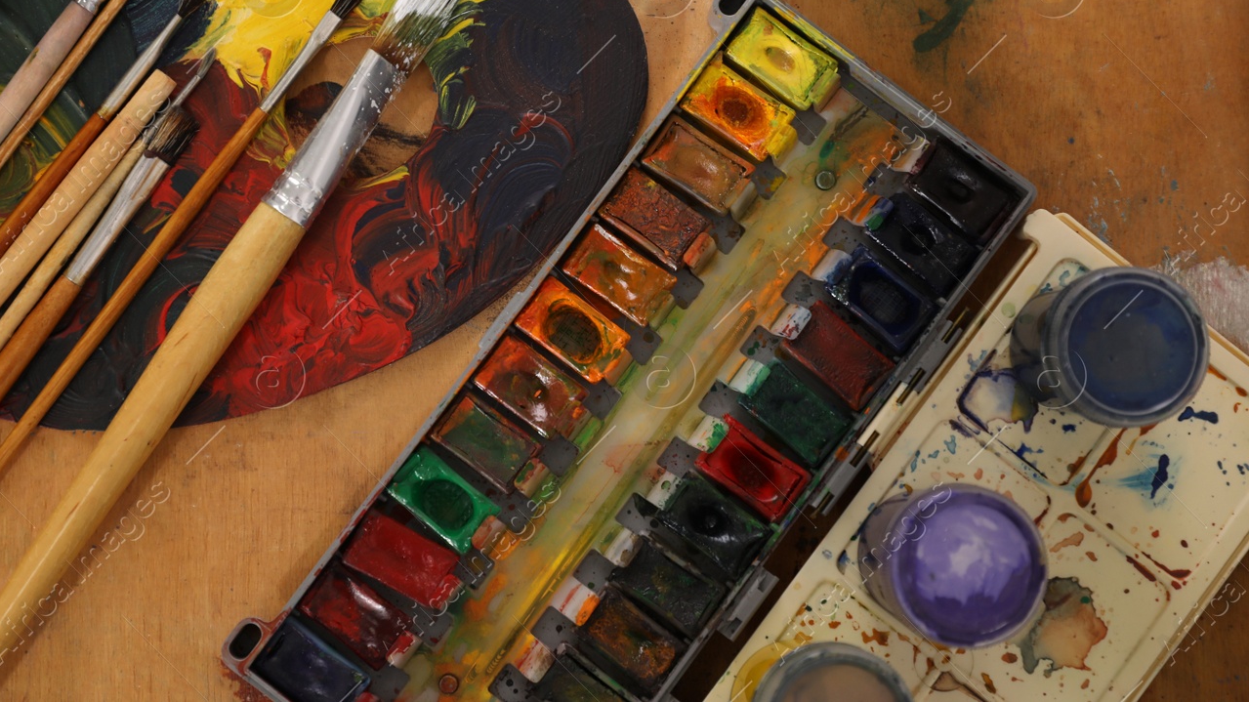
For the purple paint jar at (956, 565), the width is 1.7in.
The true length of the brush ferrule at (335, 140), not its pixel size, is 1.9in.
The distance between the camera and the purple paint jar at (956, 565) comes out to 11.5in.
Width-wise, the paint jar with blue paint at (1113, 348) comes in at 1.8in.
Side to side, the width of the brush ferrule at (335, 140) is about 0.5in.
